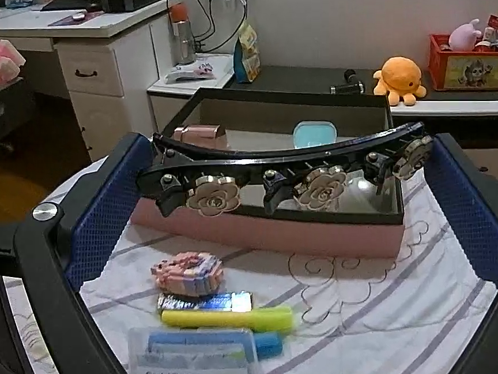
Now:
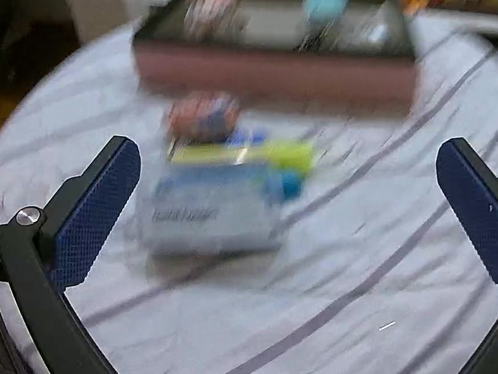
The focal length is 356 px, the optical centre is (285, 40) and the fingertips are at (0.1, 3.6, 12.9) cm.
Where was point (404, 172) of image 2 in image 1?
[380, 330]
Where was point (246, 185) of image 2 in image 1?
[228, 353]
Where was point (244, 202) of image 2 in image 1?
[226, 371]
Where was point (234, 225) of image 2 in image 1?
out of view
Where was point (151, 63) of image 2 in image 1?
[140, 208]
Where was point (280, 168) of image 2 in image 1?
[262, 331]
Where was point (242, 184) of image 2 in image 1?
[225, 352]
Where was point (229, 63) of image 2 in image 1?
[215, 220]
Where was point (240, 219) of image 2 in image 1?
out of view
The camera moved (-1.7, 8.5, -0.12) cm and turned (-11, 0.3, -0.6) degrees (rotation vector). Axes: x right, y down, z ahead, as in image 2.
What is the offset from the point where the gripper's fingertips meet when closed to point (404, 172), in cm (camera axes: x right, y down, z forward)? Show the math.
Match in image 1: (380, 330)
Lens distortion: too large to triangulate
Estimated depth ≈ 24.0 cm
Right of the camera ≈ 8.8 cm
Down from the camera ≈ 9.8 cm
Offset = (right, down, depth) - fingertips = (8.8, 9.8, 24.0) - (0.1, 3.6, 12.9) = (8.7, 6.2, 11.1) cm
Is that point where the fingertips would close? no
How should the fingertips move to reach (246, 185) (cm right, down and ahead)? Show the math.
Match in image 1: (228, 353)
Lens distortion: too large to triangulate
Estimated depth ≈ 19.4 cm
Right of the camera ≈ -2.3 cm
Down from the camera ≈ 8.4 cm
Offset = (right, down, depth) - fingertips = (-2.3, 8.4, 19.4) - (0.1, 3.6, 12.9) = (-2.4, 4.8, 6.5) cm
Is that point where the fingertips would close? no
